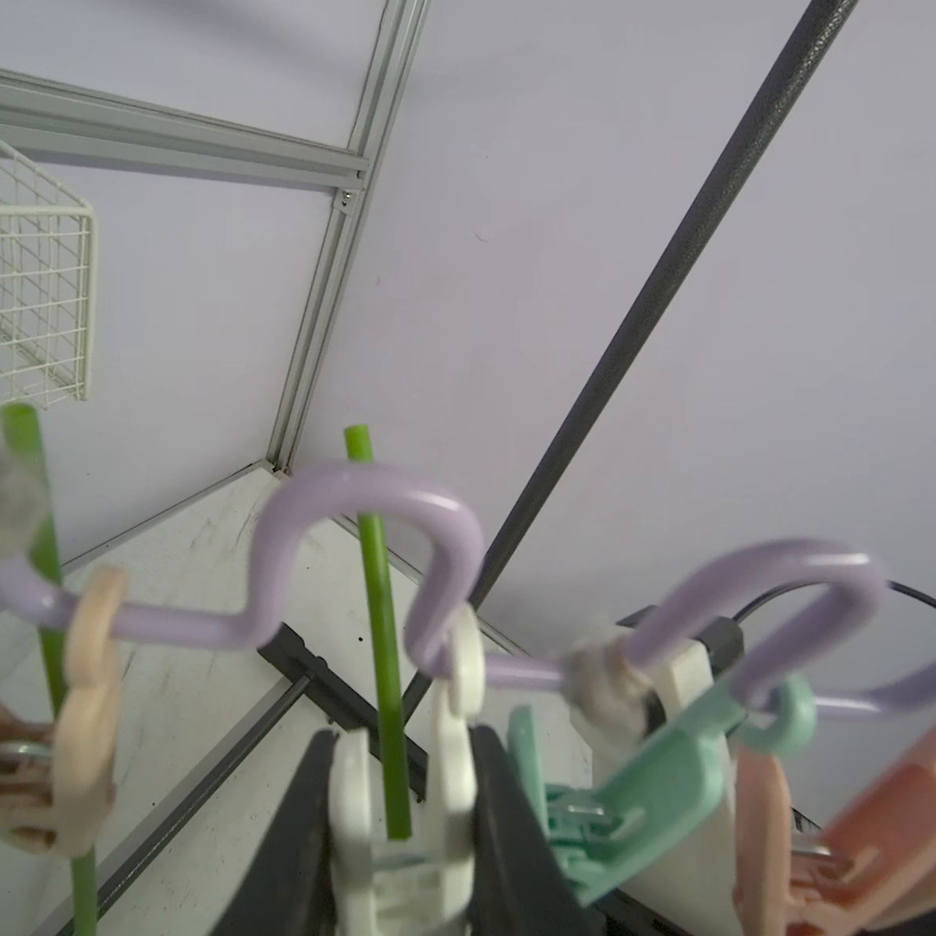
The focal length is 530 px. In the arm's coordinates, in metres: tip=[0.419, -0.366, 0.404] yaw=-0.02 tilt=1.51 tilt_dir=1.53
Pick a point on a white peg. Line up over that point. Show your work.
White peg: at (452, 714)
Spot straight below the gripper: (408, 758)
Offset right in the image ~ 0.002 m
Offset up in the image ~ -0.002 m
Image right, in the arm's axes = (cos(yaw), sin(yaw)) = (cos(-0.02), sin(-0.02)) = (1.000, -0.020)
Image up, in the arm's axes = (-sin(yaw), cos(yaw)) = (0.020, 1.000)
Move = offset right * image right + offset up * image up = 0.002 * (1.000, -0.020) + (-0.002) * (0.020, 1.000) = (0.002, -0.002) m
Goal = tip + move = (0.419, -0.366) + (0.002, -0.002) = (0.421, -0.368) m
Distance to move = sqrt(0.002**2 + (-0.002)**2) = 0.003 m
Lined up already (within 0.02 m)? 0.003 < 0.02, so yes
